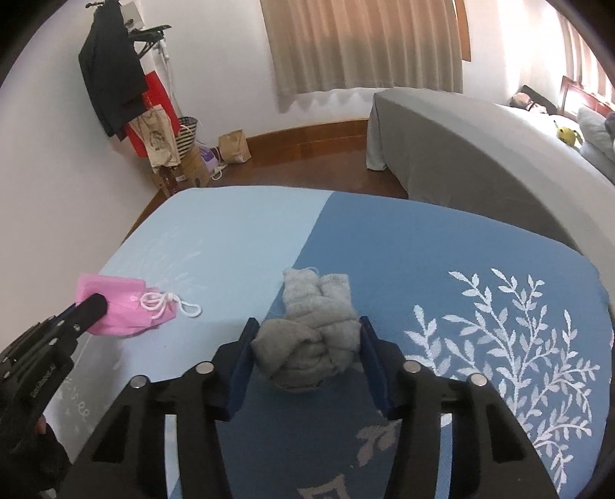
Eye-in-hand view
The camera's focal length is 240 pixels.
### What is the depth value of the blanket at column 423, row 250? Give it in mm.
166

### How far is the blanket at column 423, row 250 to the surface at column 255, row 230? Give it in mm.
147

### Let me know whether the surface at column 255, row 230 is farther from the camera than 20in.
no

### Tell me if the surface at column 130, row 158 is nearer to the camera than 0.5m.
no

